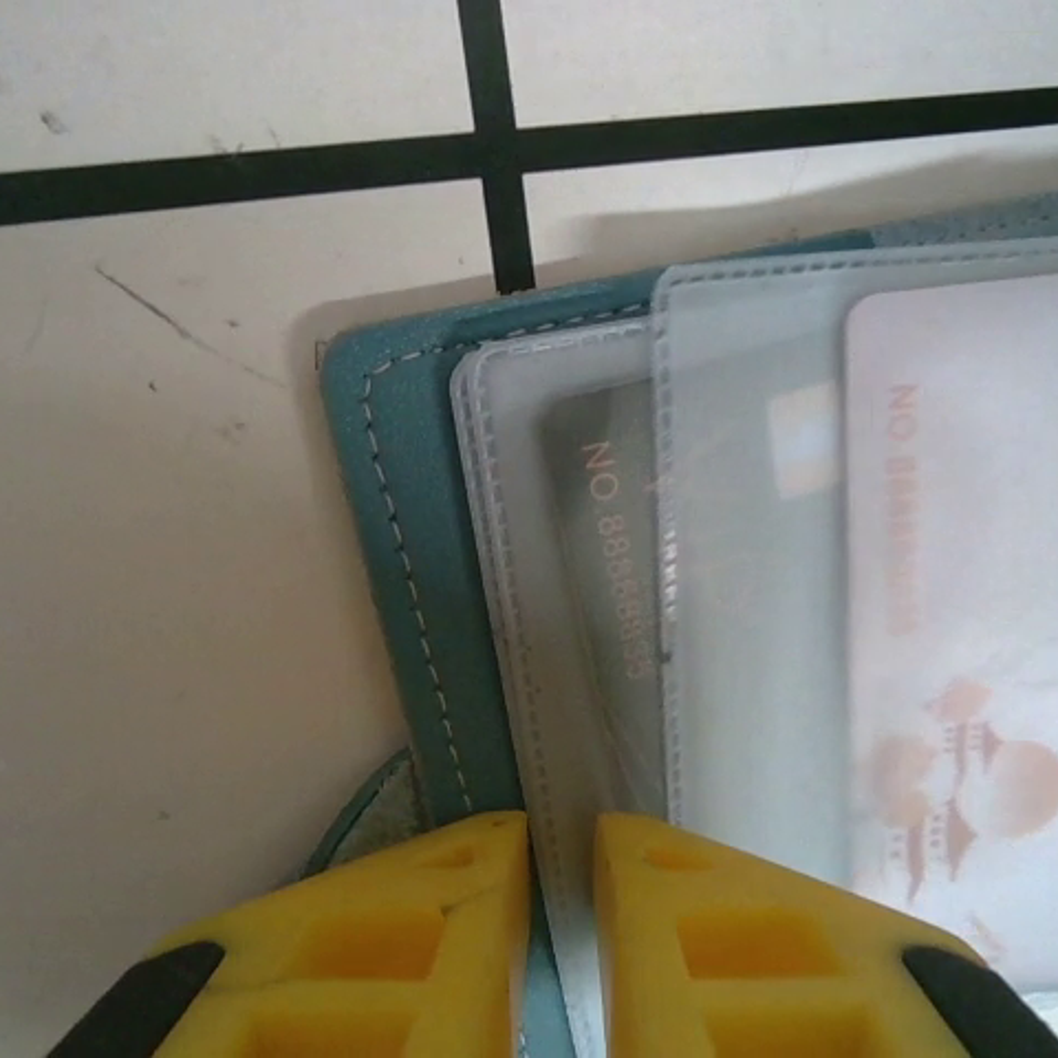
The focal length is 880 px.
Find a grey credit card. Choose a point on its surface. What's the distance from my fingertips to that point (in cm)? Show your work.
Where the fingertips would meet: pixel (562, 851), depth ~ 9.4 cm
Grey credit card: pixel (600, 450), depth ~ 8.1 cm
Forward = object depth - fingertip depth = 8.1 - 9.4 = -1.3 cm
Right of the fingertips ~ 0.3 cm
Down from the fingertips ~ -4.2 cm
Distance = sqrt(forward**2 + right**2 + down**2) = sqrt((-1.3)**2 + 0.3**2 + (-4.2)**2) = 4.4 cm
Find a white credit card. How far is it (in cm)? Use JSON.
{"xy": [1006, 402], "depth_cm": 8.8}
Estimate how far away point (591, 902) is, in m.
0.095
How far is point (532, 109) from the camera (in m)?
0.081
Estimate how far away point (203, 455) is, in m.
0.079
